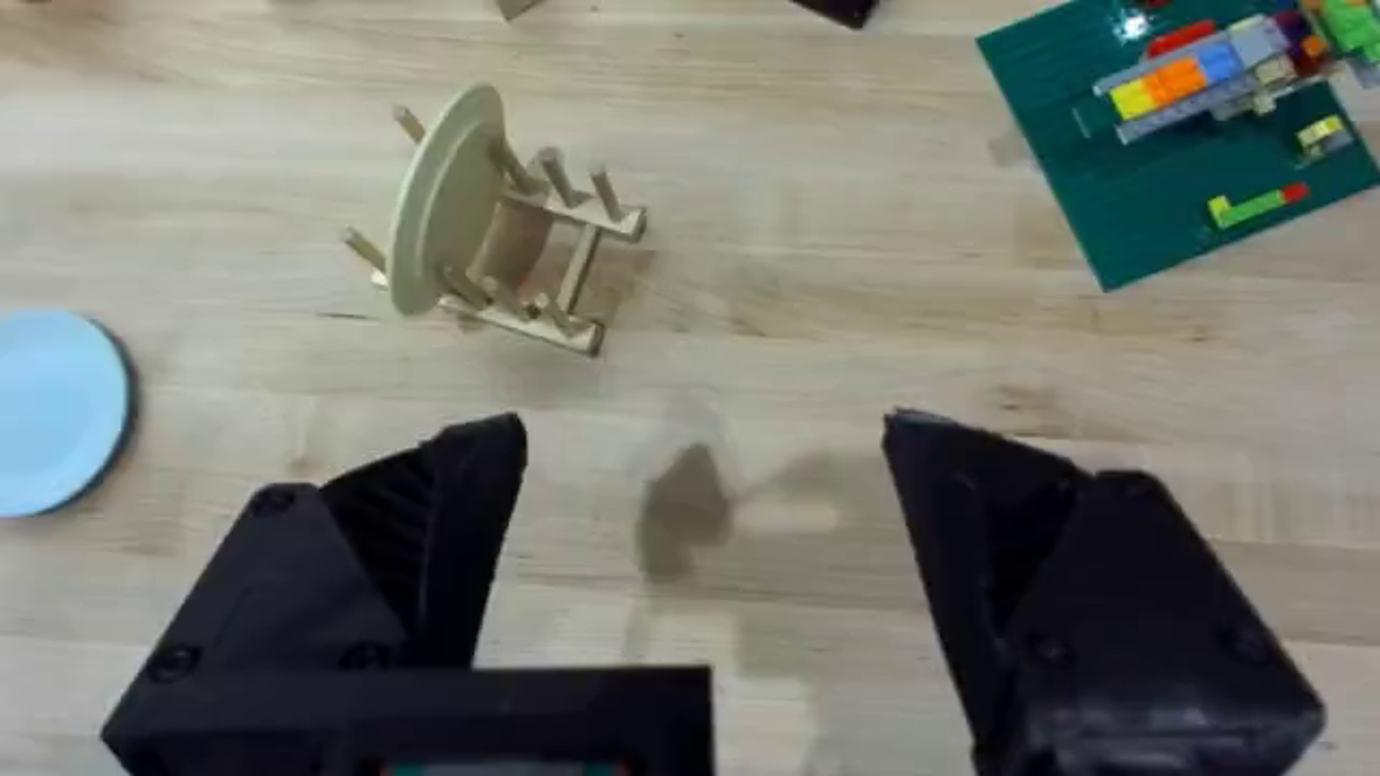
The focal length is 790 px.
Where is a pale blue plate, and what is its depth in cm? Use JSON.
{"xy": [65, 376], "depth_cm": 43.6}
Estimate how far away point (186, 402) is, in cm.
43.3
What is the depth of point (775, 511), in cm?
40.4
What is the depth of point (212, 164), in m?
0.459
